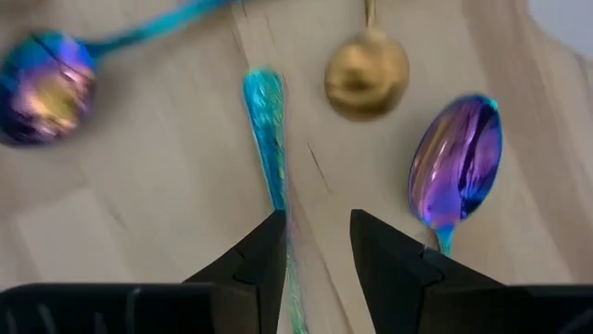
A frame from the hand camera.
If the robot picked up the iridescent bowl seen at (460,160), it would carry it to the gold bowl seen at (367,83) by moving it to the left in the frame.
The gold bowl seen at (367,83) is the target; the vertical direction the iridescent bowl seen at (460,160) needs to travel in the image is up.
The teal handle, when compared with the iridescent bowl seen at (460,160) in the photo, sits on the left.
The vertical direction in the picture that takes the teal handle to the gold bowl seen at (367,83) is up.
